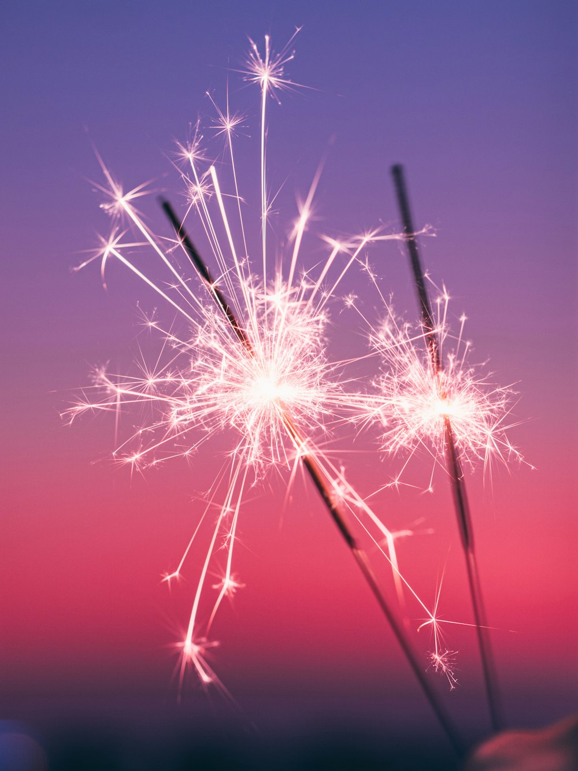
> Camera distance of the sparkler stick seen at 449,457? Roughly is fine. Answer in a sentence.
The sparkler stick seen at 449,457 has a depth from the camera of 204 mm.
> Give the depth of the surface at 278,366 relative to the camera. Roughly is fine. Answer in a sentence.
From where the picture was taken, the surface at 278,366 is about 227 mm away.
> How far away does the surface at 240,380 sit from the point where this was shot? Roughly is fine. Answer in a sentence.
The distance between the camera and the surface at 240,380 comes out to 234 mm.
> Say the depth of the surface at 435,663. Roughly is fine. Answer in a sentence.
In camera coordinates, the surface at 435,663 has a depth of 242 mm.
